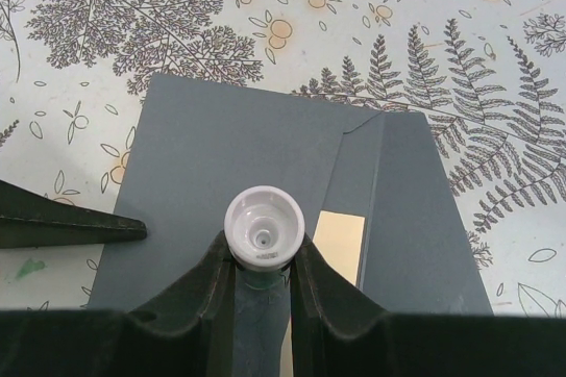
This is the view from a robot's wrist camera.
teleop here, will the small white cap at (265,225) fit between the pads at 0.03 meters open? Yes
